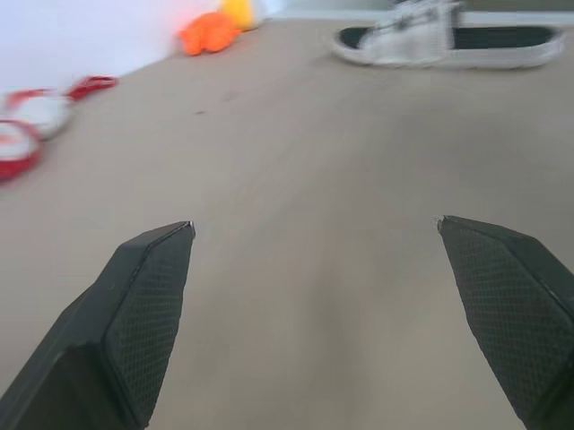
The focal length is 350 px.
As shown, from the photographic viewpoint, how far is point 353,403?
13.7 centimetres

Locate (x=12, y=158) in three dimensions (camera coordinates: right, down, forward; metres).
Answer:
(-0.243, -0.050, 0.305)

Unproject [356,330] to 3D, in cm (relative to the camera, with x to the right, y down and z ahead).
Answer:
(3.1, 5.4, 16.3)

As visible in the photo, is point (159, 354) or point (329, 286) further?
point (329, 286)

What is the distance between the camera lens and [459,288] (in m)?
0.092

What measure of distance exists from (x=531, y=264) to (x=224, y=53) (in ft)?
1.997

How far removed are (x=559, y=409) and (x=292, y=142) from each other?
27.3 centimetres

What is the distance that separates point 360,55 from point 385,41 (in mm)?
30

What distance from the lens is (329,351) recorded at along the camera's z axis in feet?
0.514

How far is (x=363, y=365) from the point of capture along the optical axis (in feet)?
0.490

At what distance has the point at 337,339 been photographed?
0.162 meters

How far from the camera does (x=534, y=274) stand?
0.064m

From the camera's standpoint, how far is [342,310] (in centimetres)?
17.3

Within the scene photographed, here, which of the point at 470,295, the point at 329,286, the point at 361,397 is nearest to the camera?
the point at 470,295

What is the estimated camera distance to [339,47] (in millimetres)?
429

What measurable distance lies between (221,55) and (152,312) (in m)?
0.586

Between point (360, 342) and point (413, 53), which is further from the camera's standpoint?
point (413, 53)

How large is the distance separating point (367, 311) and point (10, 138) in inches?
13.24

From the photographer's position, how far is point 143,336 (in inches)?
2.62

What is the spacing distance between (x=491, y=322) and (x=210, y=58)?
1.949ft

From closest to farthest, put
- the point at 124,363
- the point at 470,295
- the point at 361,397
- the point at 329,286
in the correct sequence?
the point at 124,363 → the point at 470,295 → the point at 361,397 → the point at 329,286

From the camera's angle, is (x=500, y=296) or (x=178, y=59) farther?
(x=178, y=59)

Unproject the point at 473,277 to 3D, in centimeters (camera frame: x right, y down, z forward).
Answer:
(4.5, 1.5, 8.5)
